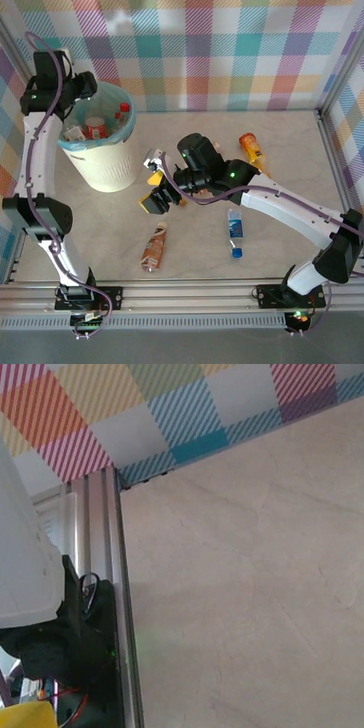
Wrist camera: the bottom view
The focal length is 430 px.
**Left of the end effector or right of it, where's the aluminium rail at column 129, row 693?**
left

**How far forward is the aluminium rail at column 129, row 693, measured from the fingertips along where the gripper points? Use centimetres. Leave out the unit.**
25.7

